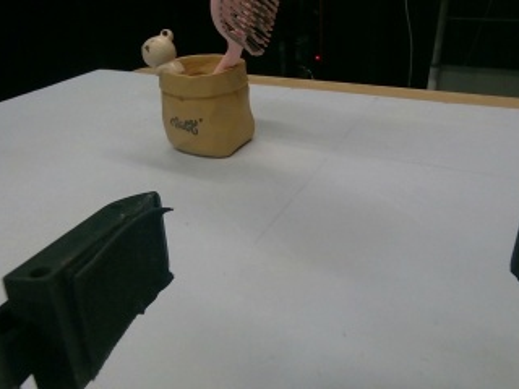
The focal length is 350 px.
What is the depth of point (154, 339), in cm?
17.4
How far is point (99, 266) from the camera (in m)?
0.064
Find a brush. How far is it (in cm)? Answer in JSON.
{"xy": [244, 18], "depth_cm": 27.0}
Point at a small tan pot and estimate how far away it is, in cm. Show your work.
Position in the image: (208, 120)
Opposite edges: (163, 110), (249, 102)
Apparent size = sqrt((249 - 163)^2 + (110 - 102)^2) = 86 px
Real size ≈ 7.7 cm
Distance = focal length * real size / apparent size = 350 * 7.7 / 86 = 31.3 cm
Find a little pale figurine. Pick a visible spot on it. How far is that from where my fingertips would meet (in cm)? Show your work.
Where the fingertips would meet: pixel (336, 221), depth ≈ 11.2 cm
Little pale figurine: pixel (158, 46), depth ≈ 28.9 cm
Forward = object depth - fingertip depth = 28.9 - 11.2 = 17.7 cm
Right of the fingertips ≈ -13.3 cm
Down from the fingertips ≈ -13.2 cm
Total distance = sqrt(forward^2 + right^2 + down^2) = sqrt(17.7^2 + (-13.3)^2 + (-13.2)^2) = 25.8 cm
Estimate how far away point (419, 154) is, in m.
0.310
